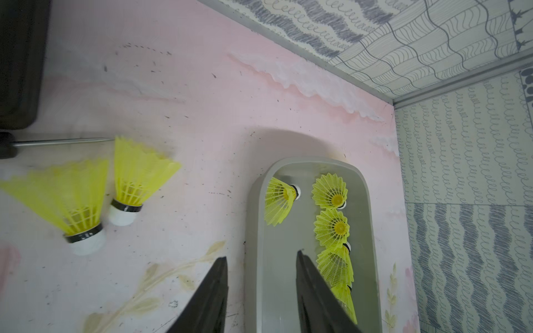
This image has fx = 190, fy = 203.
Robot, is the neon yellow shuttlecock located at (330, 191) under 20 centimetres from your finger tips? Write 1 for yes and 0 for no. 0
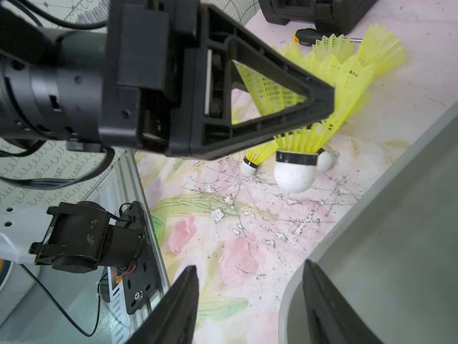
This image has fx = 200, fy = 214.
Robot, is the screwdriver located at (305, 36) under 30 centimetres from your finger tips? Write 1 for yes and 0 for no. 0
